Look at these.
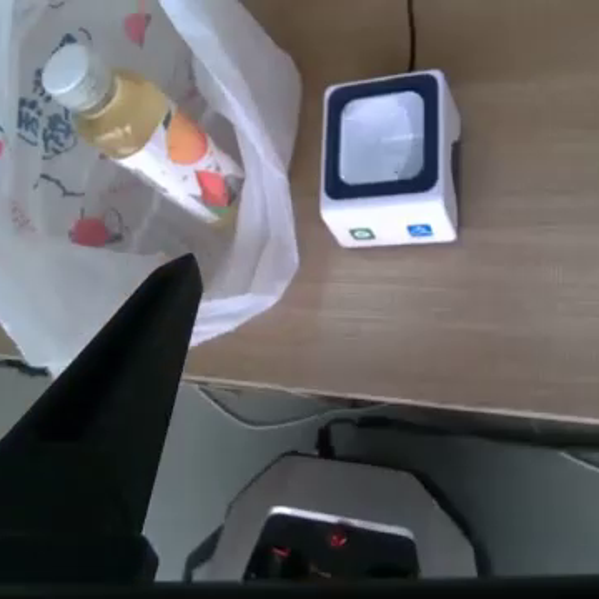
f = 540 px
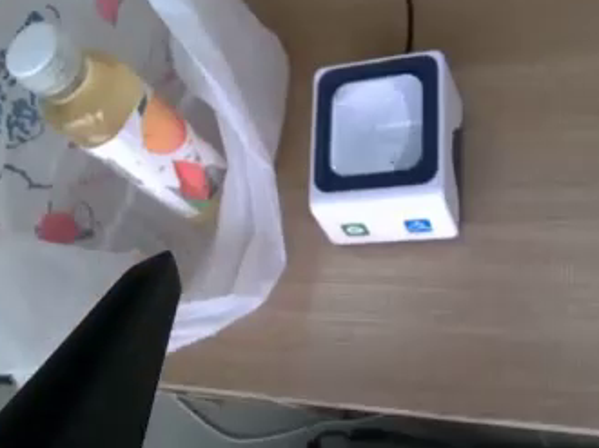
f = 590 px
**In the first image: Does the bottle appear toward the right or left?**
left

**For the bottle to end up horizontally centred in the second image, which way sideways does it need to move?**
right

